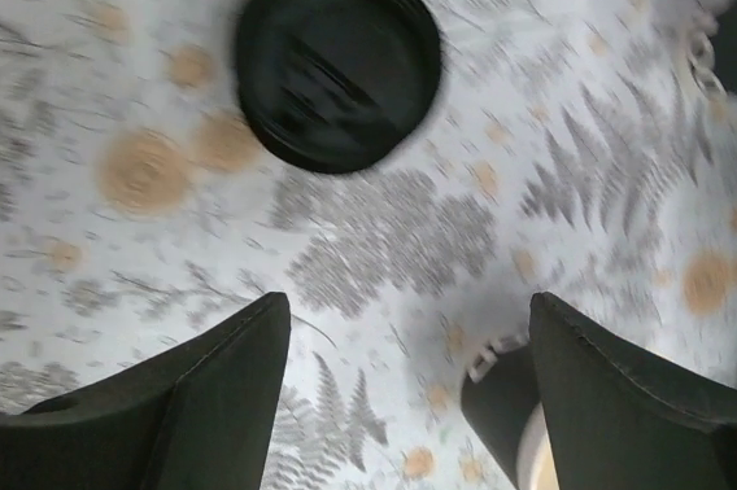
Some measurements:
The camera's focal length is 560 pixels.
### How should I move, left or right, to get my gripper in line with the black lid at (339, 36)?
Left.

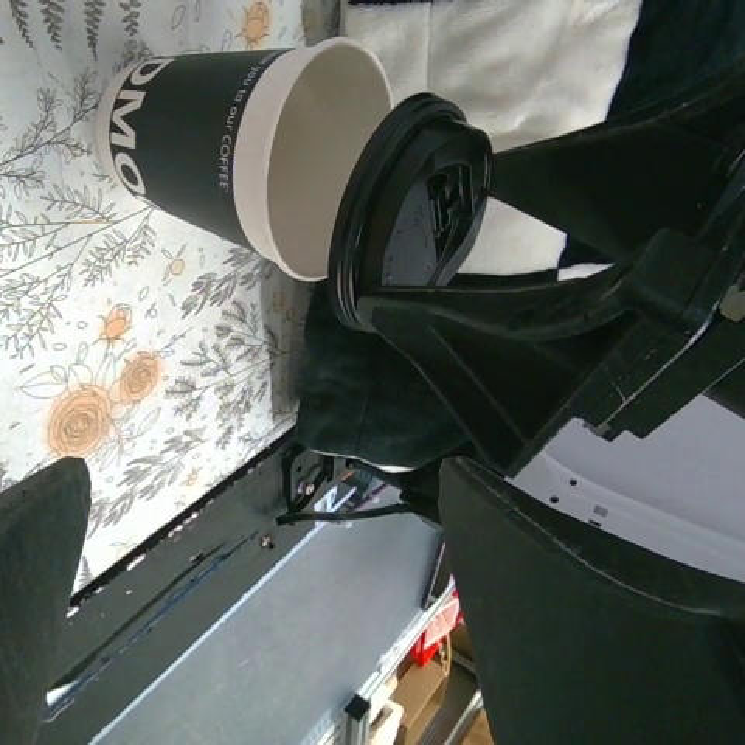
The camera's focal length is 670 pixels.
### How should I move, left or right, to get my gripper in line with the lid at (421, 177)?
Right.

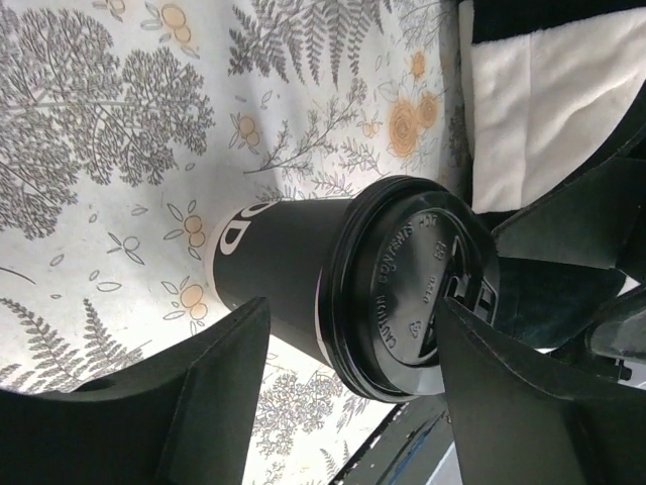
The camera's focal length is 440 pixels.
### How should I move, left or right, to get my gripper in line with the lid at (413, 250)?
Right.

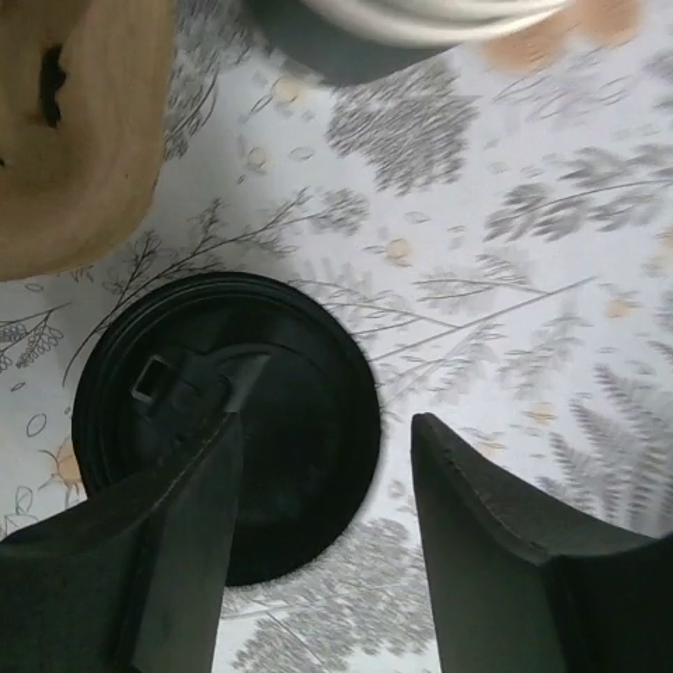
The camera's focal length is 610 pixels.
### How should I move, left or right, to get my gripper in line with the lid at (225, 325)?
Left.

